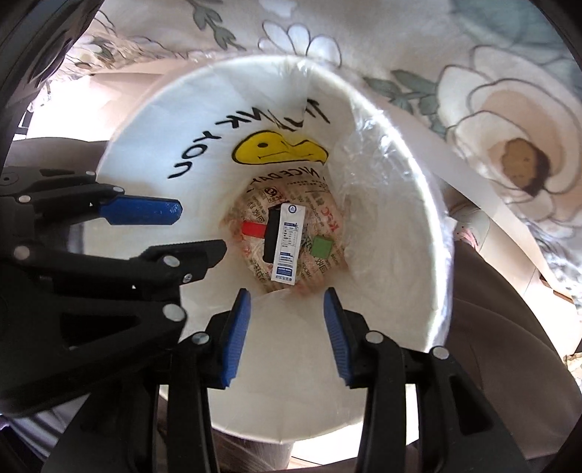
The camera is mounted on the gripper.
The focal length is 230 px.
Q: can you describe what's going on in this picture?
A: a black gripper with blue-tipped fingers is held over a round container lined with a whitish plastic bag. at the bottom there's a small white labelled item along with red and green pieces, on top of a printed part of the bag. floral fabric runs along the top of the view.
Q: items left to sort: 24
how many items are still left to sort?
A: 24 items
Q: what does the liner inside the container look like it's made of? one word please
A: plastic
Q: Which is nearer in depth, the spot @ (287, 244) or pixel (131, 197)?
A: Pixel (131, 197).
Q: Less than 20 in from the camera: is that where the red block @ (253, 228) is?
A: Yes.
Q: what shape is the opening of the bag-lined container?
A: it's rounded, roughly an oval.
